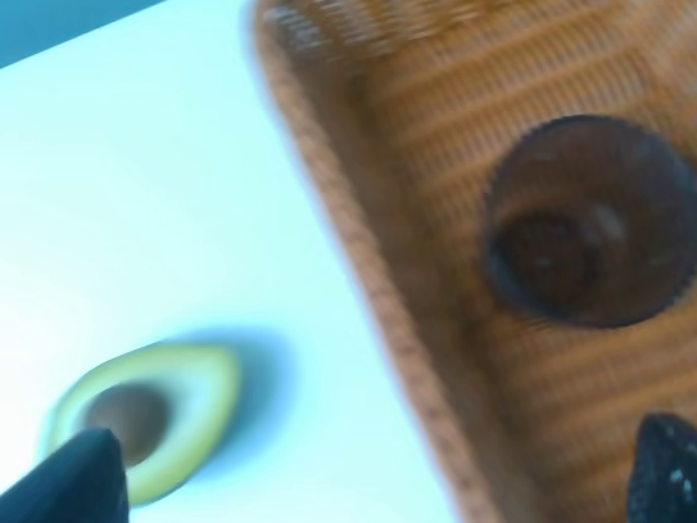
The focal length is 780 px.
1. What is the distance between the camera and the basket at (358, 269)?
12.0 inches
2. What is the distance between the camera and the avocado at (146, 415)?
12.8 inches
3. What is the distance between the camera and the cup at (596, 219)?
13.5 inches
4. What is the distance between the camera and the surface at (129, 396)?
12.8 inches
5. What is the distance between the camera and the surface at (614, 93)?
14.3 inches
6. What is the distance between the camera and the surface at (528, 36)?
14.7 inches
